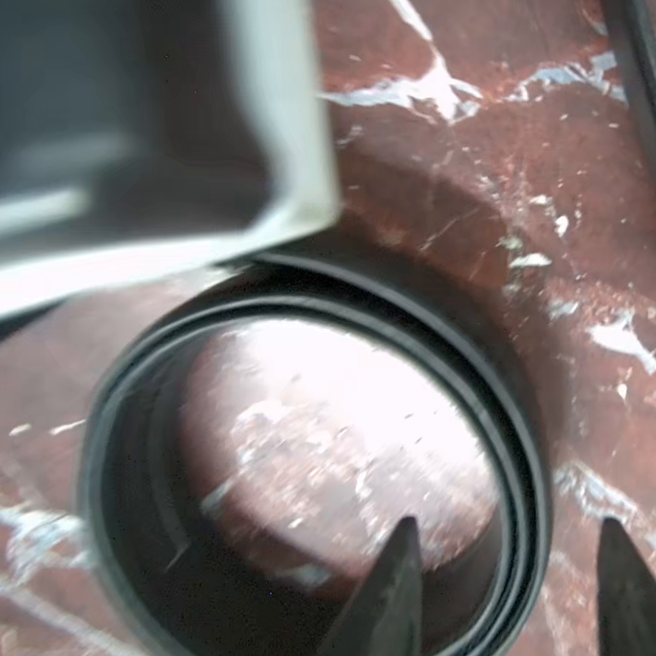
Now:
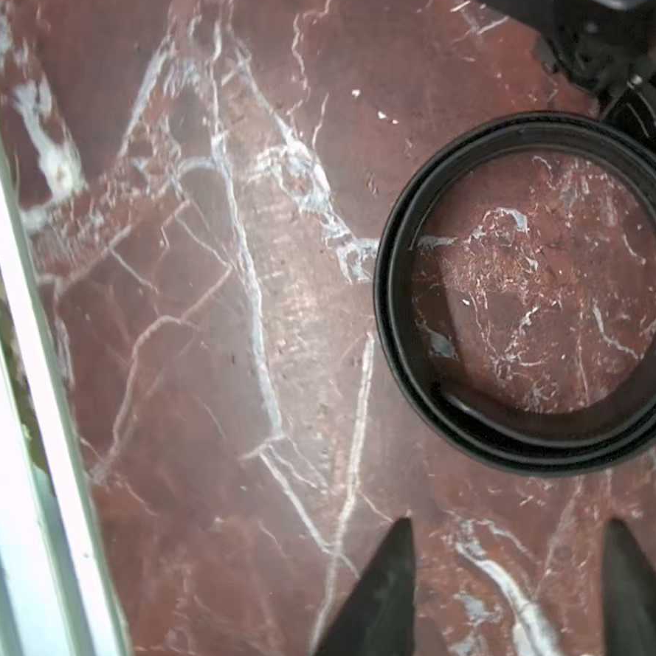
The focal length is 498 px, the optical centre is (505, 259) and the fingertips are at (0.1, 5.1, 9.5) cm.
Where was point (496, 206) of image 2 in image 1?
[236, 417]
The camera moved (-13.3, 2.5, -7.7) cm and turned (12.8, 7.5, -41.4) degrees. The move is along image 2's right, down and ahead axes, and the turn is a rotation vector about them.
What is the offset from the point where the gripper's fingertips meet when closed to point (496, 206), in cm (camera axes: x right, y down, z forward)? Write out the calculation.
Same point in image 1: (236, 417)
Lens distortion: small
With the camera's turn undone = (236, 417) rotated by (-12.8, -7.5, 41.4) degrees = (46, 275)
Shift in x = 46 − 496 = -450 px
Pixels from centre = 46 − 505 = -459 px
Depth = (focal length × move right − pixels from centre × move ahead) / shift = (498 × (-13.3) − (-459) × (-7.7)) / (-450) = (-6623.4 − 3534.3) / (-450) = -10157.7 / (-450) = 22.6 cm
Right of the camera ≈ -0.4 cm
Down from the camera ≈ -2.2 cm
From the fingertips = (right, down, depth) − fingertips = (-0.4, -2.2, 22.6) − (0.1, 5.1, 9.5) = (-0.5, -7.3, 13.1) cm
Between the fingers? no
